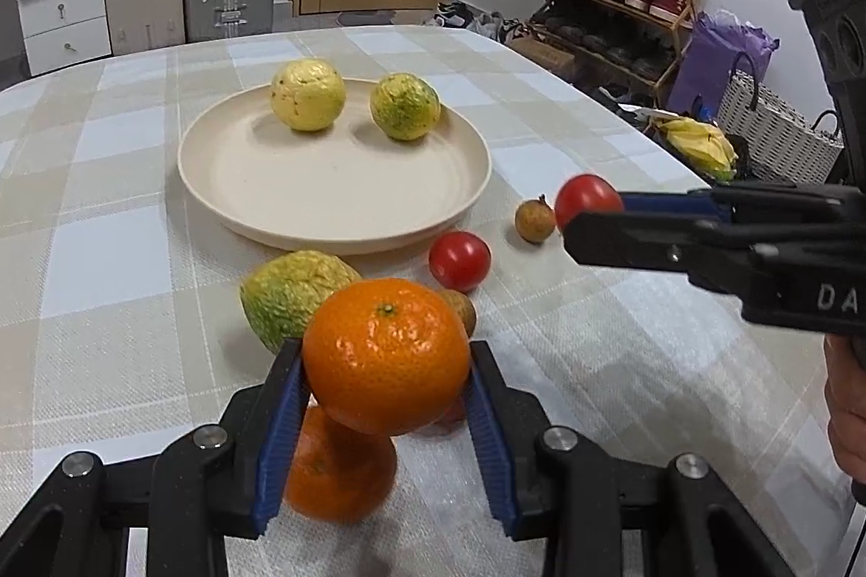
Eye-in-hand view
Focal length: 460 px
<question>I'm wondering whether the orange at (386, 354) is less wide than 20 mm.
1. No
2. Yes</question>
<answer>1</answer>
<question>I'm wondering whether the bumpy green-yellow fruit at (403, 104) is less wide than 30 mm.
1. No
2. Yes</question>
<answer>1</answer>
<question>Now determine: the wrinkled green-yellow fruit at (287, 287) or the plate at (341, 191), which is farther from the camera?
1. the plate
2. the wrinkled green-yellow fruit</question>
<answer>1</answer>
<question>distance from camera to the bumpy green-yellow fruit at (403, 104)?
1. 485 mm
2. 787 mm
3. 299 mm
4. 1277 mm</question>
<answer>3</answer>
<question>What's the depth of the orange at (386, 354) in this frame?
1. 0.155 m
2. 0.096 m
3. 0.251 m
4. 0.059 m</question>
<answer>2</answer>
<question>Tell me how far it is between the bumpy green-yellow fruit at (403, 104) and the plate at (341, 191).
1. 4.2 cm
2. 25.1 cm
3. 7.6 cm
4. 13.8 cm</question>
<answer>3</answer>
